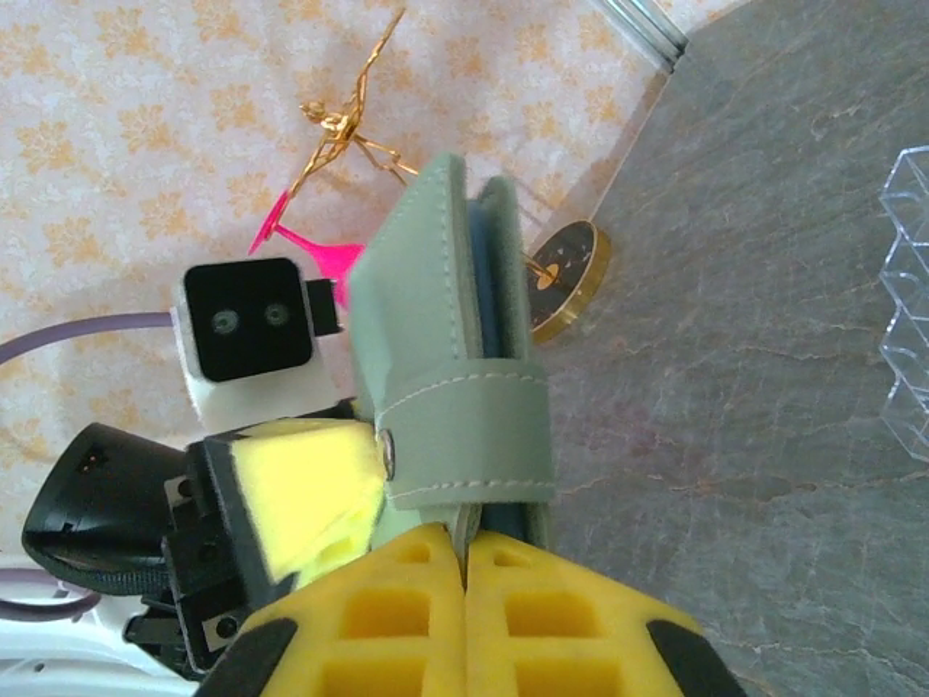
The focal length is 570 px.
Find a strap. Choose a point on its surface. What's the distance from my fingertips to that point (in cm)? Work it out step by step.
Where the fingertips would meet: pixel (472, 557), depth ≈ 9.3 cm
Strap: pixel (466, 424), depth ≈ 8.5 cm
Ahead = object depth - fingertip depth = 8.5 - 9.3 = -0.8 cm
Right of the fingertips ≈ -0.1 cm
Down from the fingertips ≈ -2.3 cm
Straight-line distance = √(ahead² + right² + down²) = √((-0.8)² + (-0.1)² + (-2.3)²) = 2.4 cm
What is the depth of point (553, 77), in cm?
74.4
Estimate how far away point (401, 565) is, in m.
0.077
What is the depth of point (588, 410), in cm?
49.8
